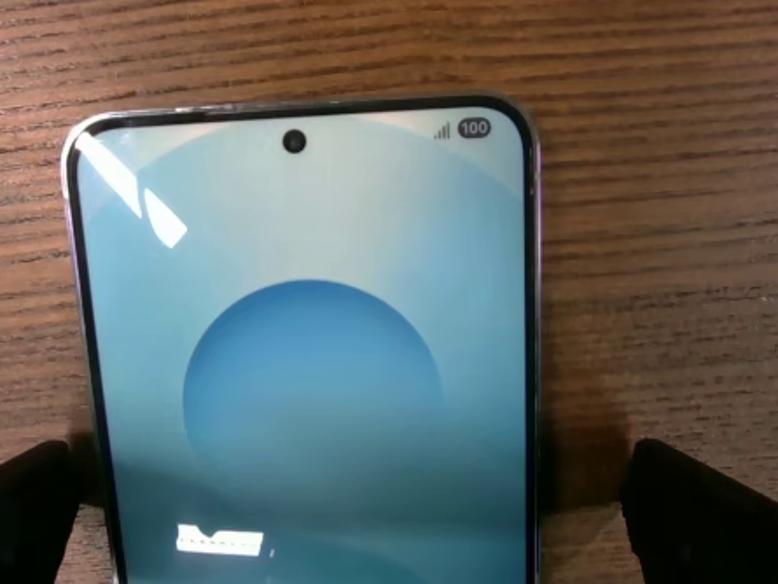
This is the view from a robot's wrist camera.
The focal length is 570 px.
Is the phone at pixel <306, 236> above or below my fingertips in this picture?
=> In the picture, the phone at pixel <306, 236> is above the fingertips.
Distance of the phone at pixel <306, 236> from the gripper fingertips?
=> Looks like 40 millimeters.
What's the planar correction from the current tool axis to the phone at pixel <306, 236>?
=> Go 7 millimeters to the left and 39 millimeters up.
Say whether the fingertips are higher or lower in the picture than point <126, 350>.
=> In the picture, the fingertips appear lower than point <126, 350>.
